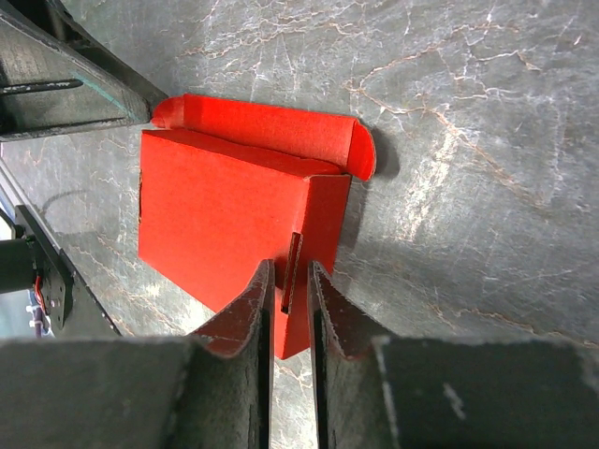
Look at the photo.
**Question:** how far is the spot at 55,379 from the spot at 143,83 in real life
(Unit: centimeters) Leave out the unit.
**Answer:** 23.4

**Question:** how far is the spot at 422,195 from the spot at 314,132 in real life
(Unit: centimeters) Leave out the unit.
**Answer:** 5.4

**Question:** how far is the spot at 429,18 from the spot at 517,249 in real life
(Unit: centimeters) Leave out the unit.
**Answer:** 8.4

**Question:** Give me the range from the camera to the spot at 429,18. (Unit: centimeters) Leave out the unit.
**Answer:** 12.6

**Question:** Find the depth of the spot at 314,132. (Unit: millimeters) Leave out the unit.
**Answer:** 157

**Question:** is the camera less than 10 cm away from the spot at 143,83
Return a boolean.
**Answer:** False

